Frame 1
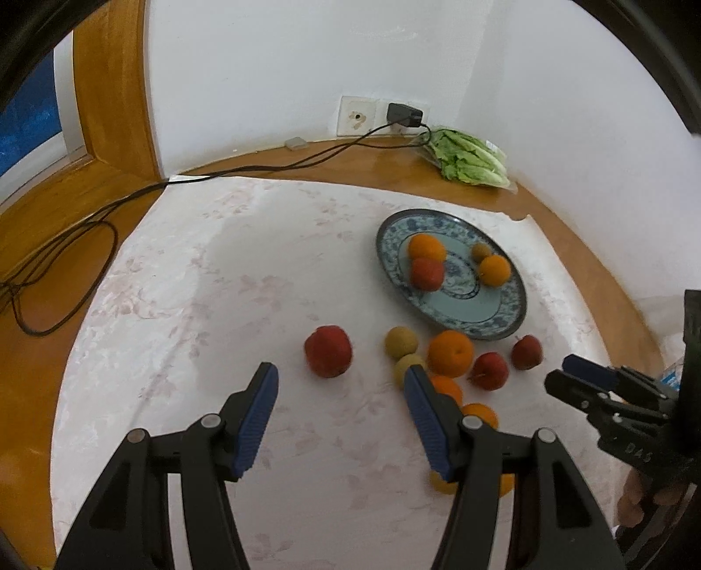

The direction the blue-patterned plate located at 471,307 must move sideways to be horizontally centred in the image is left.
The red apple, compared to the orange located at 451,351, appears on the left side in the image.
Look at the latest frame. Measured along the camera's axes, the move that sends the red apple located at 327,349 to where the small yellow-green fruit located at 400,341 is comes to 5.1 cm right, 0.1 cm up and 2.3 cm forward.
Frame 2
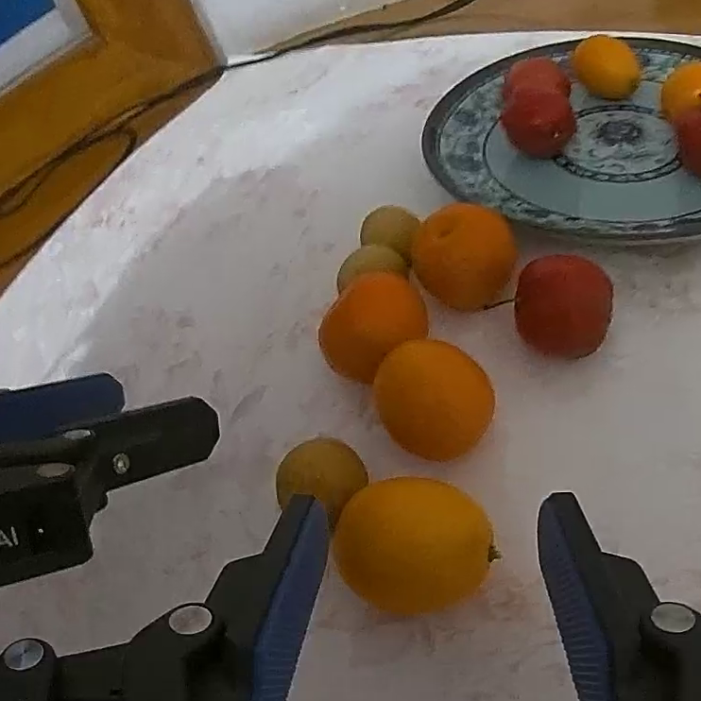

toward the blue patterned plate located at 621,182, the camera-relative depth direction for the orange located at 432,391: farther
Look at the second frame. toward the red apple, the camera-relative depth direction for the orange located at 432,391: farther
